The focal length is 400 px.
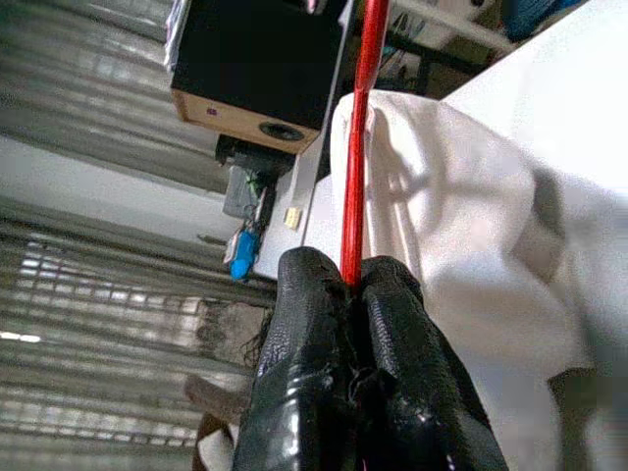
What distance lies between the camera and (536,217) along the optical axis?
235mm

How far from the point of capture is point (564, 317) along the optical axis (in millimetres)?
194

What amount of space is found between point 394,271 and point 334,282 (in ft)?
0.057

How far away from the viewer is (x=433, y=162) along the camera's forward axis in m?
0.184

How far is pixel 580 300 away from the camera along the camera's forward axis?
194 mm

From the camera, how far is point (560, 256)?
0.211 meters

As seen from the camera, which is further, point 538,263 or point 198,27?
point 198,27

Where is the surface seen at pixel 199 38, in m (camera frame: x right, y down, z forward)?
(-0.248, -0.419, 0.843)

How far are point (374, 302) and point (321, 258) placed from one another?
0.019m

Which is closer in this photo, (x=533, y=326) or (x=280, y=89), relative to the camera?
(x=533, y=326)

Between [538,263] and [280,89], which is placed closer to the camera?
[538,263]

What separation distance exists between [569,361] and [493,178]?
0.095 meters

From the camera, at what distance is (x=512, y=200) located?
19.8cm

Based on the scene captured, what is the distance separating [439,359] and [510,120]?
27.1 cm

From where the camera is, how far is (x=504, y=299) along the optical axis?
0.176 m

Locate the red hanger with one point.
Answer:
(357, 147)

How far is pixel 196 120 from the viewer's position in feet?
3.322

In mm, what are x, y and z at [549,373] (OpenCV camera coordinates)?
(115, 68, 193)
